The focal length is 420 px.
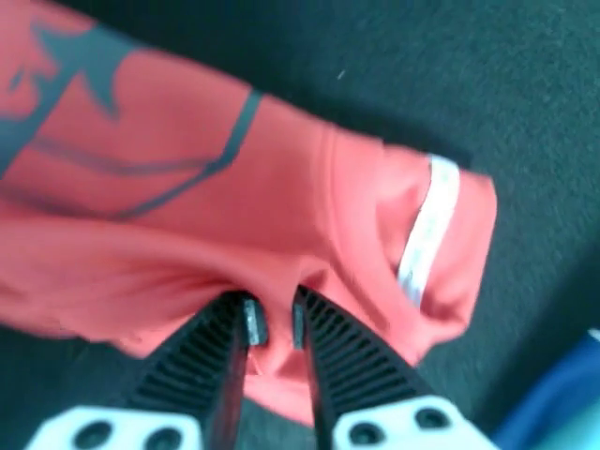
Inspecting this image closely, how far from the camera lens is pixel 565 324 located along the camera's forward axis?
0.602ft

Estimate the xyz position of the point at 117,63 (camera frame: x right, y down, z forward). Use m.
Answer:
(-0.064, -0.053, 0.138)

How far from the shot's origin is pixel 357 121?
161 mm

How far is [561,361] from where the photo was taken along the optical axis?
0.185 metres

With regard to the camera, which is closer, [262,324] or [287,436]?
[262,324]

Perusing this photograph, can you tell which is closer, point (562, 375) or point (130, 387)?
point (130, 387)

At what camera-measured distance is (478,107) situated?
167 millimetres

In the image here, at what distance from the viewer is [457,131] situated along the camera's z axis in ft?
0.547

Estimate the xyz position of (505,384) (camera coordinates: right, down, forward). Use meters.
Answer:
(0.083, 0.068, 0.182)

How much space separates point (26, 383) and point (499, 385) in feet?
0.609

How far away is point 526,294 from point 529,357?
0.092 ft

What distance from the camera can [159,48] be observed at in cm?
14.6

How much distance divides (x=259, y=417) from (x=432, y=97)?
142mm

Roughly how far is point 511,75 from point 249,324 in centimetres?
13.9

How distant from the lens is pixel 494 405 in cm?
18.2

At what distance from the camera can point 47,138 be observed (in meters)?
0.137

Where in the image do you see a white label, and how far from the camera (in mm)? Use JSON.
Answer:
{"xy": [427, 225], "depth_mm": 152}

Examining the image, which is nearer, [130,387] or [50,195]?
[130,387]
